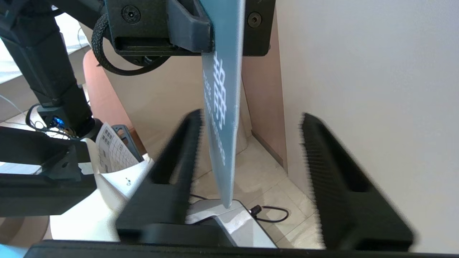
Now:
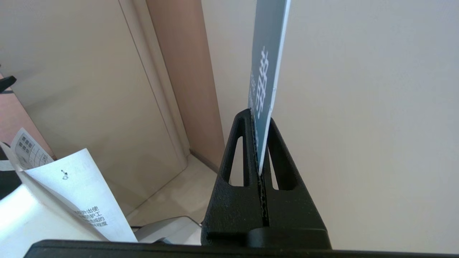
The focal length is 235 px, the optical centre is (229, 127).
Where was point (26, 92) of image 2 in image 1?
[115, 75]
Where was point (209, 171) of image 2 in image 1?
[268, 155]
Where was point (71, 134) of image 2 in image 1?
[147, 111]
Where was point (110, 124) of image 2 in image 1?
[180, 104]
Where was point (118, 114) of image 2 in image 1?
[188, 95]
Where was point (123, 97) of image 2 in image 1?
[192, 80]
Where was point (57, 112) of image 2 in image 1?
[138, 92]
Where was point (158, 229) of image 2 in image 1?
[211, 207]
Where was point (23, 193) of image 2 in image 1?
[97, 197]
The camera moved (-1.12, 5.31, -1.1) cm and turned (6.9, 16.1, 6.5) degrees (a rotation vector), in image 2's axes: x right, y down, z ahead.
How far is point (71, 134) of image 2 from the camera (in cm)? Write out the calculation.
In image 1: (147, 111)
Lens distortion: small
With the camera's turn undone = (147, 111) rotated by (-6.9, -16.1, -6.5) degrees = (62, 154)
Disparity in y = 154 - 134 = 20 px
Pixels from centre = 154 - 127 = 27 px
Depth = (focal length * move down - pixels from centre * move ahead) / disparity = (235 * 5.31 - 27 * (-1.1)) / 20 = (1247.85 - (-29.7)) / 20 = 1277.55 / 20 = 63.9 cm
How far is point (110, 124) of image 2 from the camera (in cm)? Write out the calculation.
In image 1: (180, 104)
Lens distortion: small
With the camera's turn undone = (180, 104) rotated by (-6.9, -16.1, -6.5) degrees = (104, 142)
Disparity in y = 142 - 124 = 18 px
Pixels from centre = 142 - 127 = 15 px
Depth = (focal length * move down - pixels from centre * move ahead) / disparity = (235 * 5.31 - 15 * (-1.1)) / 18 = (1247.85 - (-16.5)) / 18 = 1264.35 / 18 = 70.2 cm
